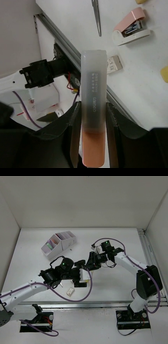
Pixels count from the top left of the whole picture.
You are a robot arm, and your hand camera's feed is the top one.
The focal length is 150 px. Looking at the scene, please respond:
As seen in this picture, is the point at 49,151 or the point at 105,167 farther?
the point at 105,167

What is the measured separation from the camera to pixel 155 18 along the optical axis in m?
0.20

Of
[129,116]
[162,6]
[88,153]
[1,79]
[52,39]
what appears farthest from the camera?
[52,39]

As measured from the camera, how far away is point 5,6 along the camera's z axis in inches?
23.38

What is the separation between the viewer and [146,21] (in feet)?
0.71

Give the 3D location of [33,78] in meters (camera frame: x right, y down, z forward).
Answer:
(-0.155, -0.017, 0.471)

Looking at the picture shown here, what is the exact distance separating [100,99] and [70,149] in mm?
66

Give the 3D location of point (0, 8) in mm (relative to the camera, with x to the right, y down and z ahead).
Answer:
(-323, -291, 592)

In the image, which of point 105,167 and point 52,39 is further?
point 52,39

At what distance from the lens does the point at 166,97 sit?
0.23 m

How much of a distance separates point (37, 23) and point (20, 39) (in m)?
0.11

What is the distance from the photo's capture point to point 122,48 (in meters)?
0.28

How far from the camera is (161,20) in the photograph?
0.644ft

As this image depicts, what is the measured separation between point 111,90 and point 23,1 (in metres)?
0.53

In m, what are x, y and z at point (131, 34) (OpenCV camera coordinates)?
(0.075, -0.078, 0.230)

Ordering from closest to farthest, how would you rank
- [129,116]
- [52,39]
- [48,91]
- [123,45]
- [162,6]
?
[162,6]
[123,45]
[129,116]
[52,39]
[48,91]

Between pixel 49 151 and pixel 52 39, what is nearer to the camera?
pixel 49 151

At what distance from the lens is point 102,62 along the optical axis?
0.13 m

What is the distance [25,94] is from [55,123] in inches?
30.39

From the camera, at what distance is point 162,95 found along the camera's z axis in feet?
0.78

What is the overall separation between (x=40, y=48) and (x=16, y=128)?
25.54 inches

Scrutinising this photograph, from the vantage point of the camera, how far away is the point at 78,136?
4.14 inches

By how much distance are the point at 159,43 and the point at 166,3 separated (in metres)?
0.05
